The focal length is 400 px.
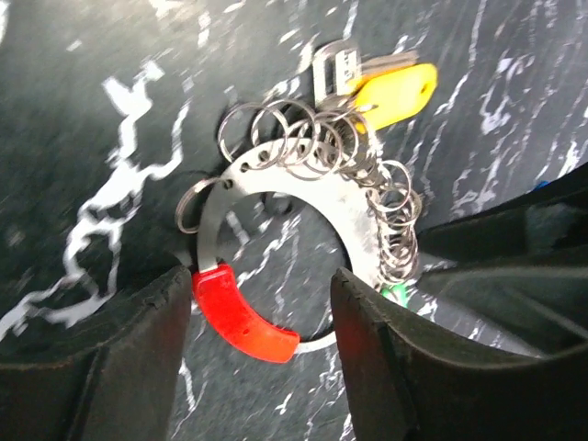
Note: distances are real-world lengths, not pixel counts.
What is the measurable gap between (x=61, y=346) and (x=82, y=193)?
0.059m

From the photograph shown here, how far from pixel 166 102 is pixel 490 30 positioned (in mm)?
157

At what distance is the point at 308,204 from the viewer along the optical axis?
170 millimetres

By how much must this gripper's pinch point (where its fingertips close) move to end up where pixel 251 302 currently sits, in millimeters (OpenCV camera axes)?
(-6, 17, 27)

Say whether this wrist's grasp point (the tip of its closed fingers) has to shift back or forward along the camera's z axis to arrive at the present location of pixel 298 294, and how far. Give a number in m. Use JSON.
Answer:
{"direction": "forward", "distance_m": 0.043}

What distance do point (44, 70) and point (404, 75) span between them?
0.128 metres

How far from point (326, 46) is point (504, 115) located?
137 mm

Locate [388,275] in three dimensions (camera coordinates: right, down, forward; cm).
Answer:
(5.0, 2.9, 21.8)

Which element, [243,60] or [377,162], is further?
[377,162]

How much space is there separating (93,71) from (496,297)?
0.185 metres

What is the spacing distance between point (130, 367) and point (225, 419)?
0.141m

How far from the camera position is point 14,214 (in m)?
0.105

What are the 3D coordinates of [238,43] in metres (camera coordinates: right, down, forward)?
(-0.017, -0.055, 0.122)

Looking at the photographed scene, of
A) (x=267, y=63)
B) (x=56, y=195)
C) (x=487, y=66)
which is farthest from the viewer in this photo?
(x=487, y=66)

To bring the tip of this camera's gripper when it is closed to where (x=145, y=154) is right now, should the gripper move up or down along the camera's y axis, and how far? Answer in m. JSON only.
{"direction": "up", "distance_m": 0.039}

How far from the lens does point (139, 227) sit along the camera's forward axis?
0.129 metres

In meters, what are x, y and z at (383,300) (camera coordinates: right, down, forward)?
(0.023, 0.021, 0.106)

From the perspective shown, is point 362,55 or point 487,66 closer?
point 362,55

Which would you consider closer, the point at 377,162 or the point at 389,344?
the point at 389,344

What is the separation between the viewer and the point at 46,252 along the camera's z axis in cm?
11.4

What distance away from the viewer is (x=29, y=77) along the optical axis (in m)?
0.094

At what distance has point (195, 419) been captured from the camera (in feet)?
0.616

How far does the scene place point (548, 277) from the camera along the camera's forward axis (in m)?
0.172

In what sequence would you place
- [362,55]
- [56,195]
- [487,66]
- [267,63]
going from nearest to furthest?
[56,195] → [267,63] → [362,55] → [487,66]

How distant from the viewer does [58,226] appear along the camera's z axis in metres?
0.113

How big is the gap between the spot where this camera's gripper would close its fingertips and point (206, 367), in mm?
61

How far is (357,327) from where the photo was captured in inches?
4.02
